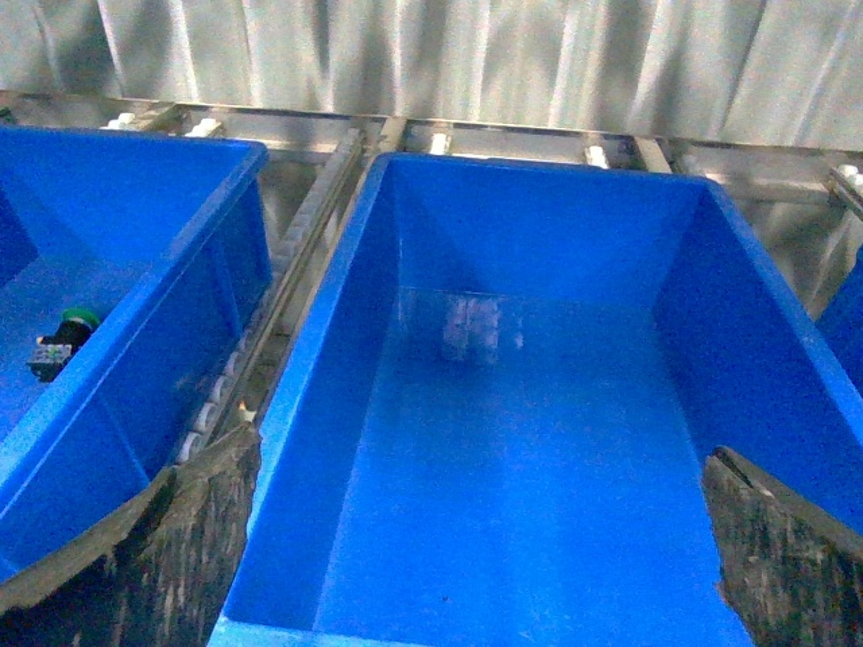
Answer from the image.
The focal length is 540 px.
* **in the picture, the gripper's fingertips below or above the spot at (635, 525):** above
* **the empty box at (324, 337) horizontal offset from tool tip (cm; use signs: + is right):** -8
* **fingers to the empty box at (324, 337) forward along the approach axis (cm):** 25
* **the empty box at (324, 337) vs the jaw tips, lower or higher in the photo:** higher
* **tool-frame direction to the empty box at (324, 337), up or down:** down
